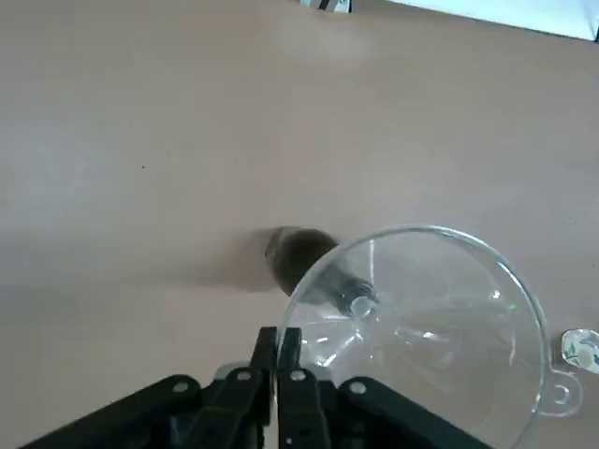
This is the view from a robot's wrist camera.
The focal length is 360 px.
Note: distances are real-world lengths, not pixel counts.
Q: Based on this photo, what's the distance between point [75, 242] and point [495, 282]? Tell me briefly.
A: About 0.51 m.
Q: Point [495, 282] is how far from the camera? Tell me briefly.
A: Close to 0.18 m.
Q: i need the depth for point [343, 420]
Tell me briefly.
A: Its depth is about 0.10 m.
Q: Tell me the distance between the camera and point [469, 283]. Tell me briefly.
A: Its depth is about 0.18 m.
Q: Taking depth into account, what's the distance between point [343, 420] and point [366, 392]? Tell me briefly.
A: Just about 0.01 m.
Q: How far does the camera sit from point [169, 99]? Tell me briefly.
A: I'd estimate 0.51 m.
